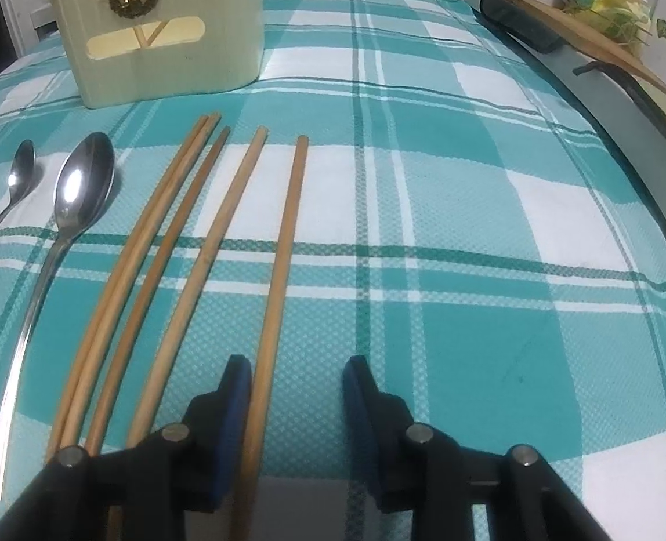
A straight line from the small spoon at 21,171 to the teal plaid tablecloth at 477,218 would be 29cm long.
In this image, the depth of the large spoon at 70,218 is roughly 15cm.
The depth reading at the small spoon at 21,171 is 16cm.
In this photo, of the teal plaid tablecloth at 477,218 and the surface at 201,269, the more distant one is the teal plaid tablecloth at 477,218.
